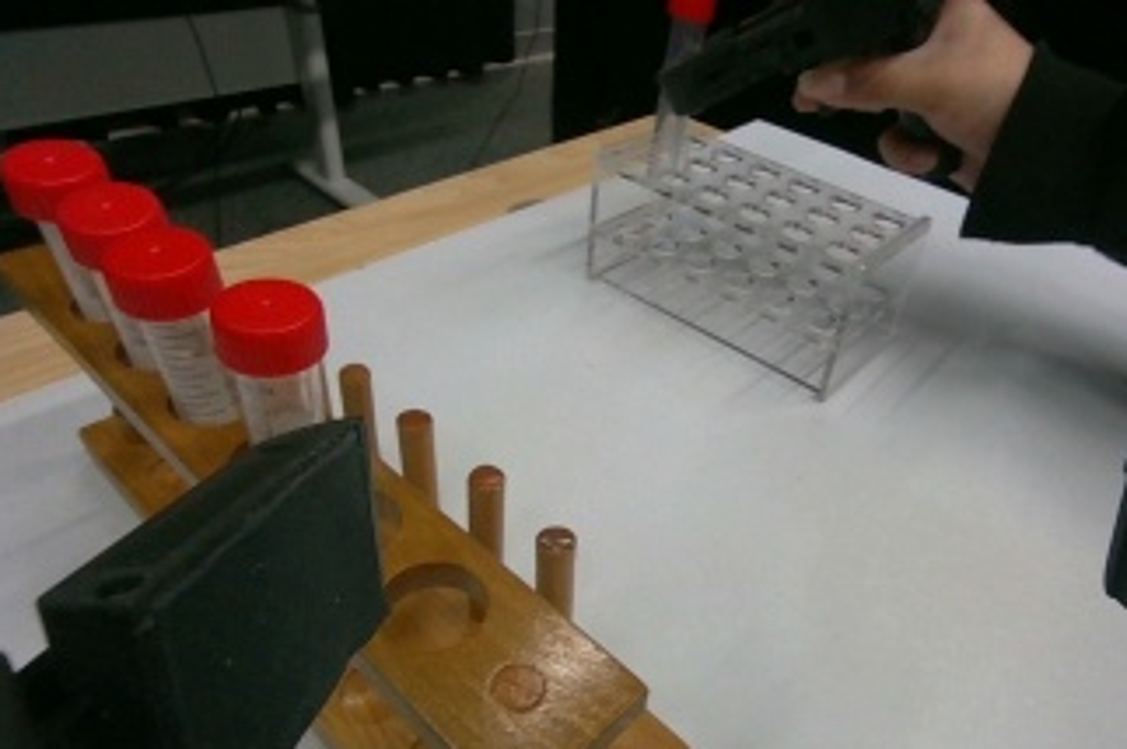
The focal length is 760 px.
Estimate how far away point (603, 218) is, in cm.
40.7
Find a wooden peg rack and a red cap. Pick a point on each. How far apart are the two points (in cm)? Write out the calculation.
Wooden peg rack: pixel (488, 726), depth ≈ 13.9 cm
Red cap: pixel (267, 313), depth ≈ 15.2 cm
Difference in the image plane ≈ 9.1 cm
Depth difference = 15.2 − 13.9 = 1.3 cm
Total distance = √(difference in the image plane² + depth difference²) = √(9.1² + 1.3²) = 9.2 cm
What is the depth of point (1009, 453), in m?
0.357
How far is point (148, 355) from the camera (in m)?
0.197
